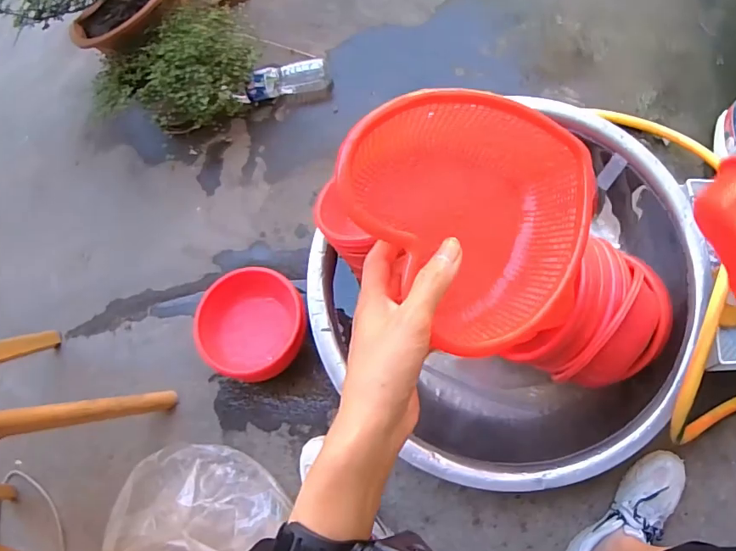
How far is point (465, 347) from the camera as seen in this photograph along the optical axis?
0.333 m

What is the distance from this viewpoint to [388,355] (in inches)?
11.38

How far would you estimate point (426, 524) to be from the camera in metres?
0.741

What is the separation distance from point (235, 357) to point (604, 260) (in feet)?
1.833

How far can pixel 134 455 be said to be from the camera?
900 mm

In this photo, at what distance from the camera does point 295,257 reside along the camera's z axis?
89.9 cm

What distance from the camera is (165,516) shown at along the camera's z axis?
2.265ft

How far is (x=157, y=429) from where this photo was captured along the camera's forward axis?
34.72 inches

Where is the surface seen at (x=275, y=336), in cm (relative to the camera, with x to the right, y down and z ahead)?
(-14.8, 9.3, 81.9)

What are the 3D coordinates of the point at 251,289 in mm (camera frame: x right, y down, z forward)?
(-187, 18, 826)

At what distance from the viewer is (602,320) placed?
53.1cm

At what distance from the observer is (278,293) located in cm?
82.7

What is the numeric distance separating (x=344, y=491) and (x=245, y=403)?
0.613m

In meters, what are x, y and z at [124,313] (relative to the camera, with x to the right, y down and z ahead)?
(-0.474, 0.053, 0.931)
